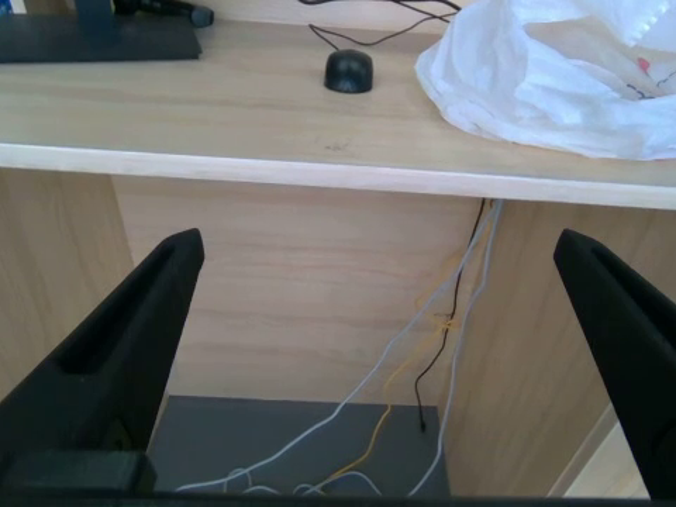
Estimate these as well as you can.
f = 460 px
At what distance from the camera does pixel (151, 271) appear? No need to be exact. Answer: 4 inches.
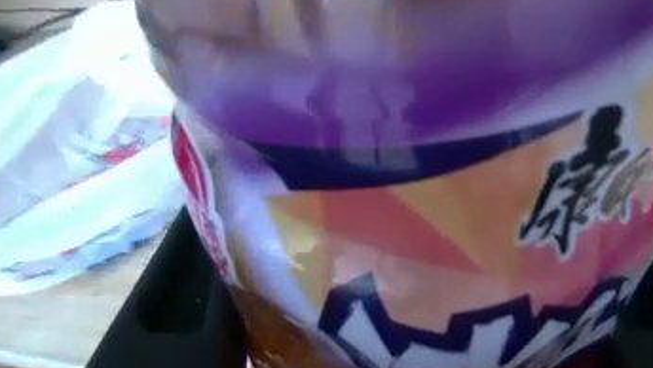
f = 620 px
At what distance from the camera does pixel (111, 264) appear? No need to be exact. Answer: 18 inches.
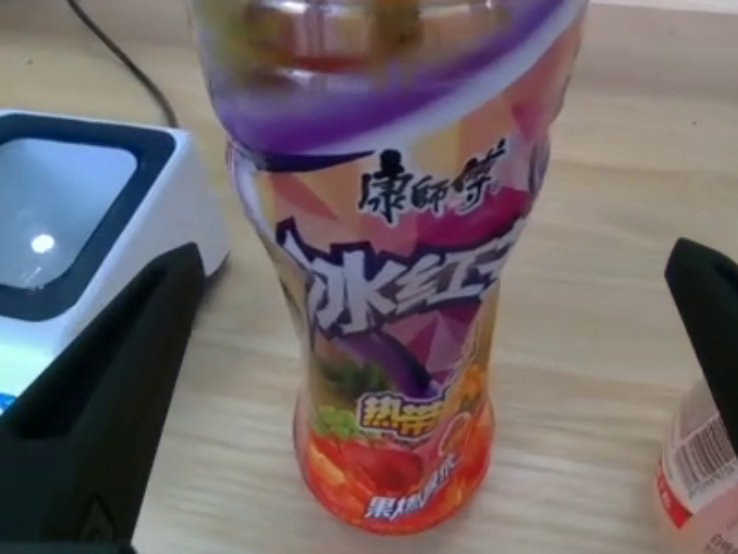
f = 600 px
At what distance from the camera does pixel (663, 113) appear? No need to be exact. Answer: 13 inches.
